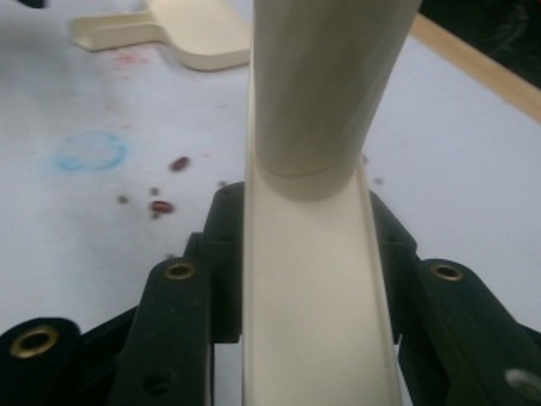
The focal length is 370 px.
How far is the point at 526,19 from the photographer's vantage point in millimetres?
1560

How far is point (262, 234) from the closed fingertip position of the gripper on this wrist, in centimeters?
3.1

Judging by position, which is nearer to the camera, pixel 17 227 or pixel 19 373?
pixel 19 373

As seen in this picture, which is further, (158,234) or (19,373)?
(158,234)

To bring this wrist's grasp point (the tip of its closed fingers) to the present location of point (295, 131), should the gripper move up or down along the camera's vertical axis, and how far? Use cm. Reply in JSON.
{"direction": "up", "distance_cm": 2.2}

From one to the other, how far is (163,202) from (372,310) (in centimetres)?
20.5

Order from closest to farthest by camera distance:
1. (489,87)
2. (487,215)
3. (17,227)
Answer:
(17,227)
(487,215)
(489,87)

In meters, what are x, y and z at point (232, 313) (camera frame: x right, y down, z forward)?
(-0.008, 0.023, 0.075)

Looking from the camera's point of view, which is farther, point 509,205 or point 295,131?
point 509,205

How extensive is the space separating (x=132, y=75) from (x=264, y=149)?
0.301 meters

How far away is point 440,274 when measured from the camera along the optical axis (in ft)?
0.238

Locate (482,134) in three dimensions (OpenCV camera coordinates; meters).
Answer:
(0.198, -0.064, 0.345)

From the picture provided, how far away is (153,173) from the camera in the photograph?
269 millimetres

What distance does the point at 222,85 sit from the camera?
34.7cm

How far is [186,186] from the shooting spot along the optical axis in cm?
26.5

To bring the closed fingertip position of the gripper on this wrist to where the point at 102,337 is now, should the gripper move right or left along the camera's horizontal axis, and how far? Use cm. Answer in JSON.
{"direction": "left", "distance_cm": 3.7}

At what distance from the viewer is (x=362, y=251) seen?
0.080 m

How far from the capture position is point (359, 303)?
7.3 cm

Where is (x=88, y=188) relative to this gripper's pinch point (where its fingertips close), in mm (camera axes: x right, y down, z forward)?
(-134, -17, 141)

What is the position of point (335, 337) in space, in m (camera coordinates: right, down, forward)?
(0.012, 0.025, 0.068)

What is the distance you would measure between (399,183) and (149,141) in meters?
0.201

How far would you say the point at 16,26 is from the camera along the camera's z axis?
1.214 feet

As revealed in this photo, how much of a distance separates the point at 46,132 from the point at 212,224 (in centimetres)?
25.9

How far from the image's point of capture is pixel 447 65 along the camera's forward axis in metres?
0.417

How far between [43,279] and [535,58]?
6.430 ft

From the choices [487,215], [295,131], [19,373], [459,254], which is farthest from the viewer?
[487,215]

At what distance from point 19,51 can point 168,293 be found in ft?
1.282
